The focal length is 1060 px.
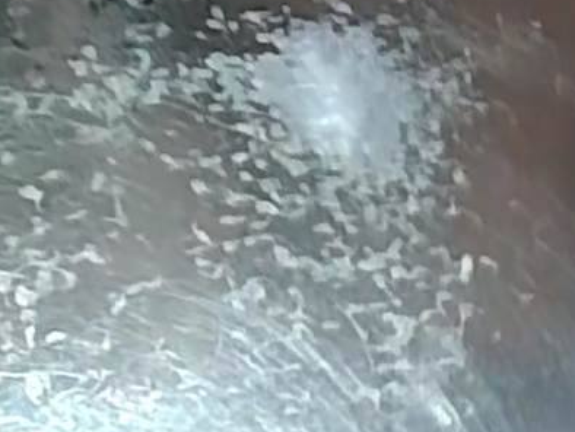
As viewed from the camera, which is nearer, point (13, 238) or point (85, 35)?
point (13, 238)

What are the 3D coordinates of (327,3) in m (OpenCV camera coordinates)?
(0.011, -0.060, 0.297)

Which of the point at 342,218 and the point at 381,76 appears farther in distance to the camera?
the point at 381,76

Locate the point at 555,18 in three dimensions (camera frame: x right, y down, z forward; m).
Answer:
(0.074, -0.055, 0.286)

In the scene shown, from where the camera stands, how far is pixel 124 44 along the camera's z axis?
292 millimetres

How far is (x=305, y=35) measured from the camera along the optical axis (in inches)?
11.36

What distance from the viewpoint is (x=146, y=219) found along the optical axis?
0.848 ft

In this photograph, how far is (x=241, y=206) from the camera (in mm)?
259

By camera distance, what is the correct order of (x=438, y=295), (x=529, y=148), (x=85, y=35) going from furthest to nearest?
(x=85, y=35) → (x=529, y=148) → (x=438, y=295)

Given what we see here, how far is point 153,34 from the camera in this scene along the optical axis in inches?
11.58

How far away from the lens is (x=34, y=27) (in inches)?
11.79

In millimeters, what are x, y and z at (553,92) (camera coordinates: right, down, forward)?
(70, -33, 272)

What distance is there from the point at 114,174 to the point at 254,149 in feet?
0.113

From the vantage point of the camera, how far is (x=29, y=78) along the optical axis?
11.38 inches

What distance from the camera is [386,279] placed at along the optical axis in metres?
0.242

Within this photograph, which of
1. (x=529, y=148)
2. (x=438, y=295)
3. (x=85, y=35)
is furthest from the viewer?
(x=85, y=35)

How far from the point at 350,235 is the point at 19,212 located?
0.079 meters

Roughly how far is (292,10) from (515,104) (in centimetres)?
6.8

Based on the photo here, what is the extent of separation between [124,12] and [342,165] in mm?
82

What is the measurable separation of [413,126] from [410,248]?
0.037 m

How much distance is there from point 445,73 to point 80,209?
0.324 ft

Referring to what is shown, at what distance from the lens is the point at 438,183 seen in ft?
0.843

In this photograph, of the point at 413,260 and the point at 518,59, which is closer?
the point at 413,260
